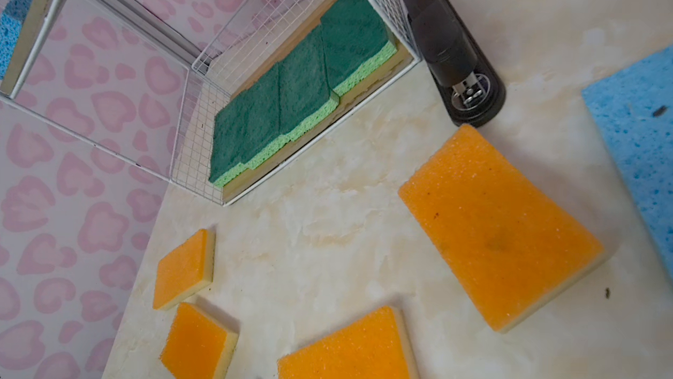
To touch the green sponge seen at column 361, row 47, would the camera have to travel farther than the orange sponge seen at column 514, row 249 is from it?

yes

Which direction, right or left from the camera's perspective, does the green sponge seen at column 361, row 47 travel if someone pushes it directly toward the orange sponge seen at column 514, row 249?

right

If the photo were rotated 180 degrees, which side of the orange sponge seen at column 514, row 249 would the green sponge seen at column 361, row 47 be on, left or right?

right

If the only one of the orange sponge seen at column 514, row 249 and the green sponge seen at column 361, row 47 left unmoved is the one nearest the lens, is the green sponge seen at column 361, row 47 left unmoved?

no

